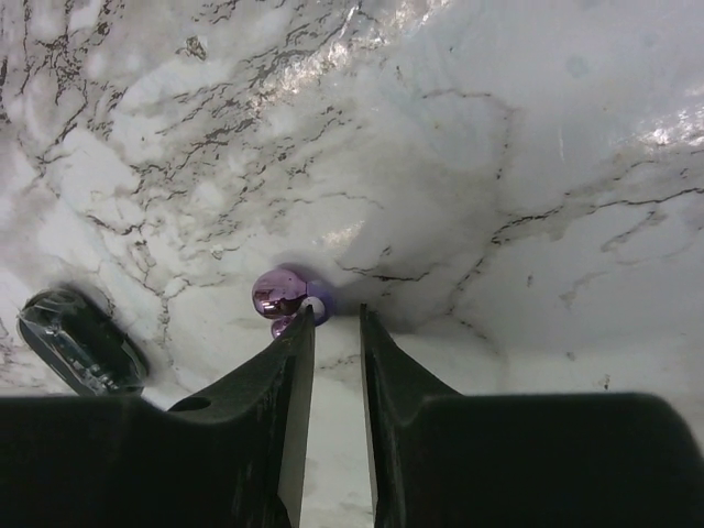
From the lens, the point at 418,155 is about 0.116 metres away.
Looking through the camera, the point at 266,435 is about 0.071 metres away.
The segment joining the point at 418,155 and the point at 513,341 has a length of 0.065 metres.
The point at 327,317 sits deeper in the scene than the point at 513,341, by 0.021 metres.
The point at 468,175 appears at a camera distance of 0.114 metres.
